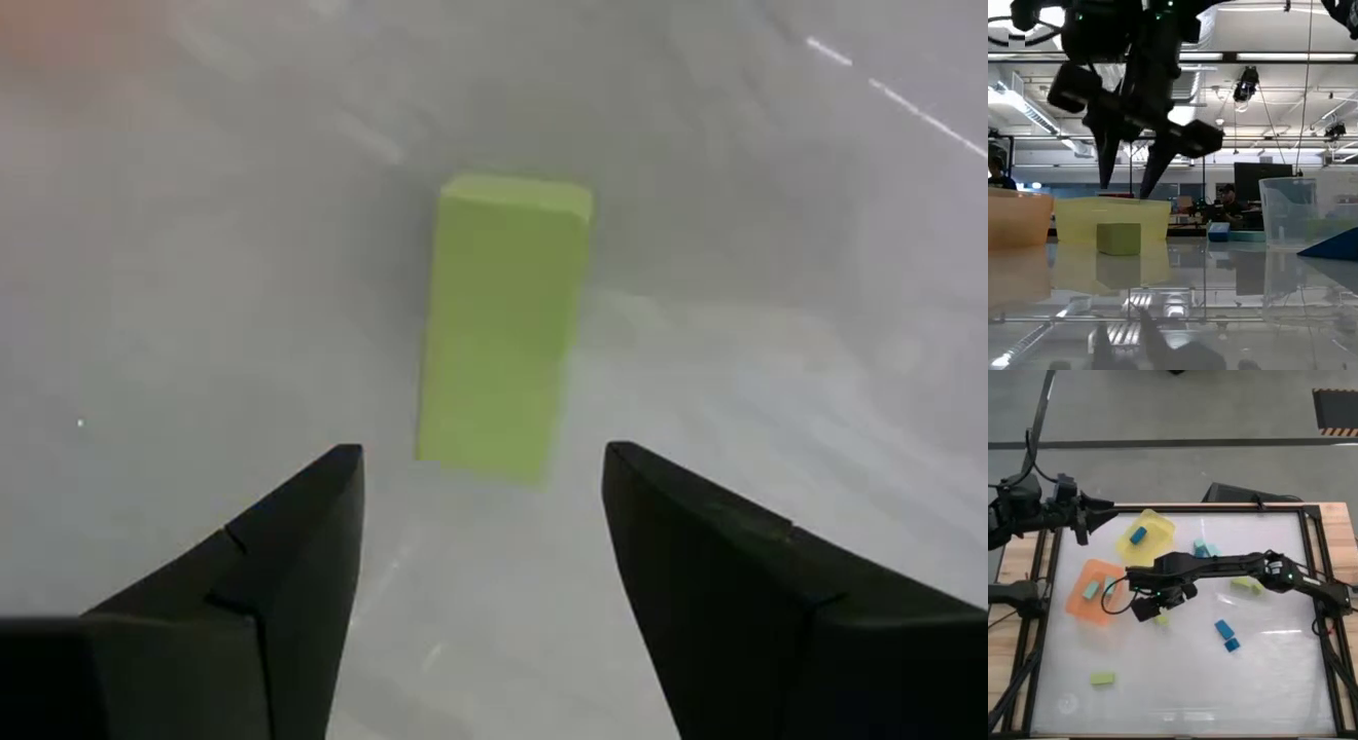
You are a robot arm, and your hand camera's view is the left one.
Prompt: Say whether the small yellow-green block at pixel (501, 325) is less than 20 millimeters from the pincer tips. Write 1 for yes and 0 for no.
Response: 0

